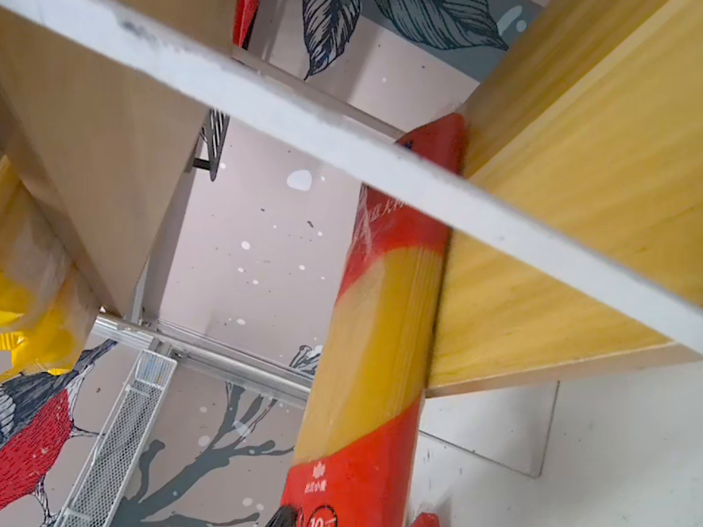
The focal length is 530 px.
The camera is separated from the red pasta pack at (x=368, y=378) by 27.0 centimeters.
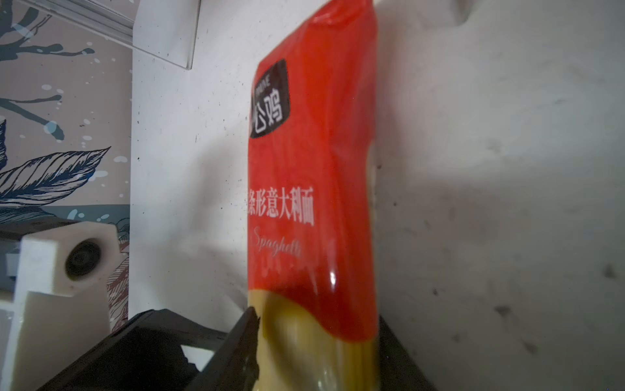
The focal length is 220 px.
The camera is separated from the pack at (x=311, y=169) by 7.5 centimeters.
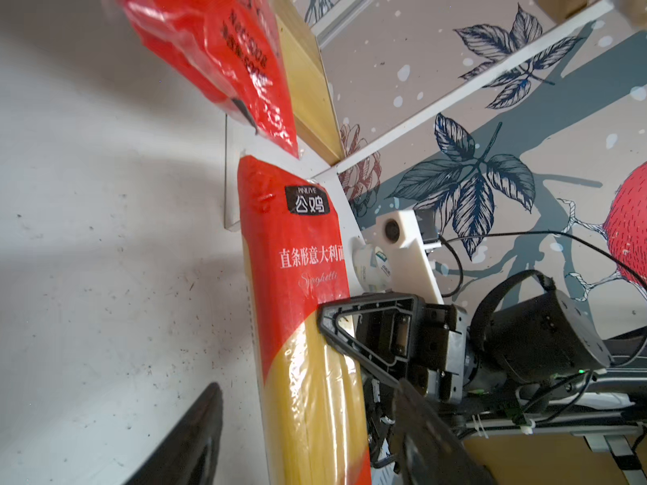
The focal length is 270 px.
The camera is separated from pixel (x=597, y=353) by 21.3 centimeters.
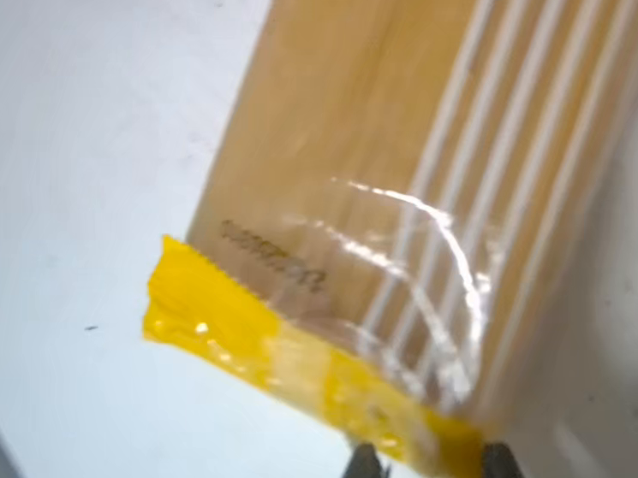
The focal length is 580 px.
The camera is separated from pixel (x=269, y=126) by 11.6 centimeters.
